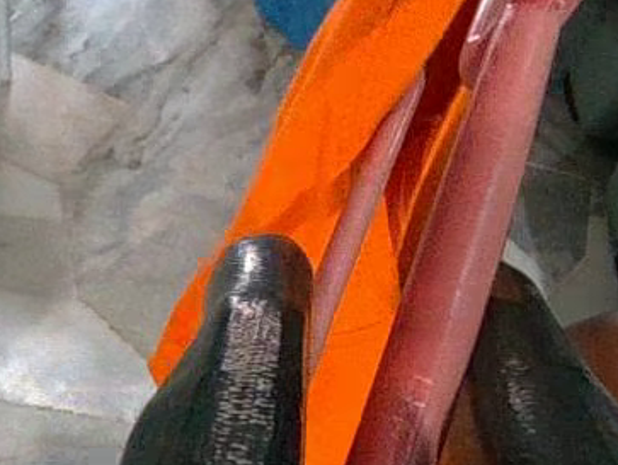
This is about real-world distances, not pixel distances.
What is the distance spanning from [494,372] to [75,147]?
1097mm

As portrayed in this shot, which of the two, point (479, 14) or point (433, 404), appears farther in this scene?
point (479, 14)

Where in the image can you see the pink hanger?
[470, 247]

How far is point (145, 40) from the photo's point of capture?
1.271m

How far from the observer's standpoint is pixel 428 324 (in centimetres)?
7.2

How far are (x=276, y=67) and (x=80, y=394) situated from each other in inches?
27.23

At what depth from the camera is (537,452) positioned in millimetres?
60

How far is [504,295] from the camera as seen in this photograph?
0.246 feet

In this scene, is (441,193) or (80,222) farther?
(80,222)

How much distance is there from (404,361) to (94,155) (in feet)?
3.524

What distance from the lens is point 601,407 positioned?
63 millimetres

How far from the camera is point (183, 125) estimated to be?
3.772ft

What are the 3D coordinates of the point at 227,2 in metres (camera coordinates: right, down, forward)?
(-0.162, -0.457, 1.379)

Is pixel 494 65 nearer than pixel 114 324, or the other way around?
pixel 494 65

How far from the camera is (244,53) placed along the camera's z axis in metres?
1.291

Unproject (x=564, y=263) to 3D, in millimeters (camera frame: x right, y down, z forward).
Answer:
(407, 49, 1100)

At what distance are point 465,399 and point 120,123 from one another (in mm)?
1126

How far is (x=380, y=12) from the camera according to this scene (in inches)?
4.75
